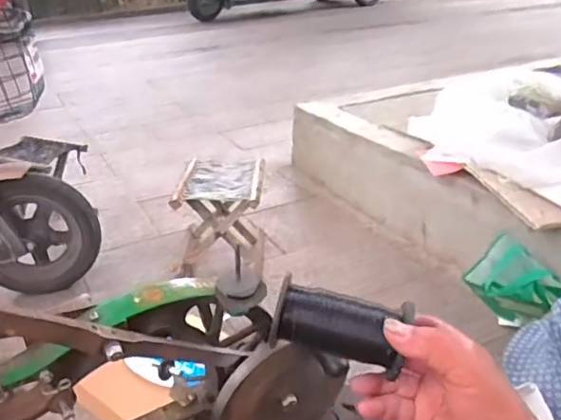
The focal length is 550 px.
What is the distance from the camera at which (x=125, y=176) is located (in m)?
1.914

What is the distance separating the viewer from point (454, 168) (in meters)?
1.363

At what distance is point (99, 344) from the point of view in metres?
0.404

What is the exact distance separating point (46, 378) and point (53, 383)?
1.0cm

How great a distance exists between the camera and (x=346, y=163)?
5.670 ft

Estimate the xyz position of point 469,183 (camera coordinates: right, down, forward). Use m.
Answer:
(0.432, -0.056, 1.343)

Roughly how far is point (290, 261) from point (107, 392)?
66.3 centimetres

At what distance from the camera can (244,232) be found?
1.562 m

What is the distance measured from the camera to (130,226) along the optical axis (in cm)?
164.3

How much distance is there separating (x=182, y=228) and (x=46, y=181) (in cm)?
49.5

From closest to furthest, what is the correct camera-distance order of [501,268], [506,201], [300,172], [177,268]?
[501,268] → [506,201] → [177,268] → [300,172]

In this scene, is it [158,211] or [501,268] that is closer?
[501,268]

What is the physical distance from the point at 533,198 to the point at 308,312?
3.177 ft

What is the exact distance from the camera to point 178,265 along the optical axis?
1455 millimetres

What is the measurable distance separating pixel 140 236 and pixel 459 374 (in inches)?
55.55

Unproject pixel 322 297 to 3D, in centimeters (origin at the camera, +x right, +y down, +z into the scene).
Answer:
(2.8, 6.3, 38.8)

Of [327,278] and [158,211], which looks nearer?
[327,278]

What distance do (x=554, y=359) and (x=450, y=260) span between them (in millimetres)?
639

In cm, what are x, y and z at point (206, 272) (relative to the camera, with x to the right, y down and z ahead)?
(-21.0, 17.7, 150.2)

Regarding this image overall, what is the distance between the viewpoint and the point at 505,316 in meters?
1.194

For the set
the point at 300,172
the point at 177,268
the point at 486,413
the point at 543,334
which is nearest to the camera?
the point at 486,413

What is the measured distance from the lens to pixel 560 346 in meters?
0.805

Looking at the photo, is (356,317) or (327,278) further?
(327,278)
